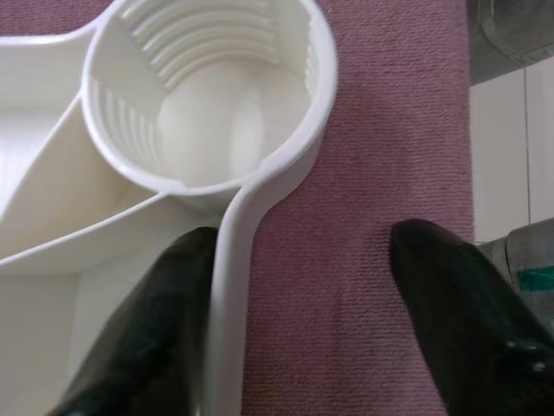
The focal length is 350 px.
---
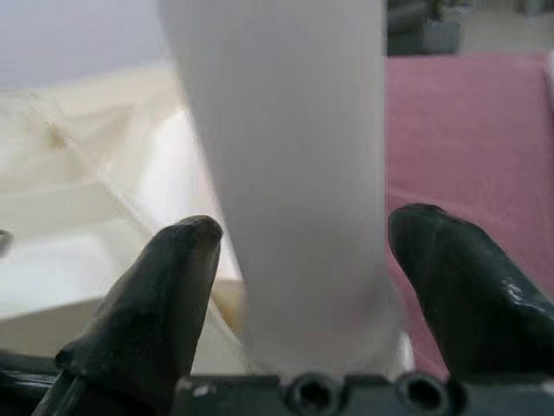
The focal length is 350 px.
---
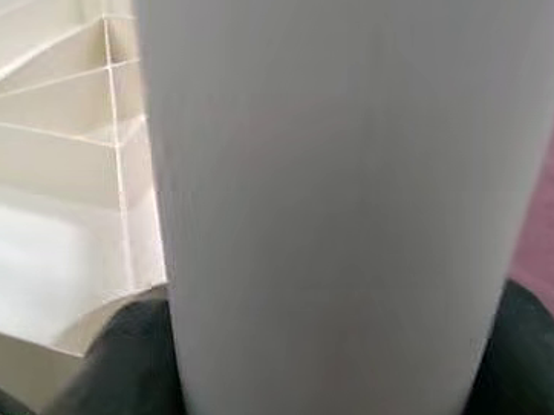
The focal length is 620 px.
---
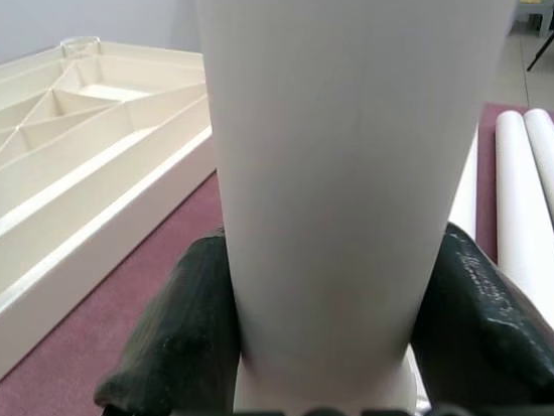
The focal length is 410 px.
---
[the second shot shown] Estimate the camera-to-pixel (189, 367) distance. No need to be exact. about 3 inches
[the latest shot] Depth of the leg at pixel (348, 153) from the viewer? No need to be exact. about 2 inches
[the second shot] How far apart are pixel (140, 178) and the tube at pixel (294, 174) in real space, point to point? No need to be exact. about 8 inches
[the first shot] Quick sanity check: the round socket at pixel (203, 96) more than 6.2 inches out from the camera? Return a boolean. false
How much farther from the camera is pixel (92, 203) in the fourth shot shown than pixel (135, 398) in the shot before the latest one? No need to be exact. 8 inches
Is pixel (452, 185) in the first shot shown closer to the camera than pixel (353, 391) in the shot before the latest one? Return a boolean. false
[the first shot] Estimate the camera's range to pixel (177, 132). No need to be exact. about 4 inches
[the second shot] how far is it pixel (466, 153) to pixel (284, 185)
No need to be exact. about 8 inches
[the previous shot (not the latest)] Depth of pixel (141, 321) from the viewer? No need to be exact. about 3 inches
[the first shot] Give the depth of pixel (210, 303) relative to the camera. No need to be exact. about 3 inches
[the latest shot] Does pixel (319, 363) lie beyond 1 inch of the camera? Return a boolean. true
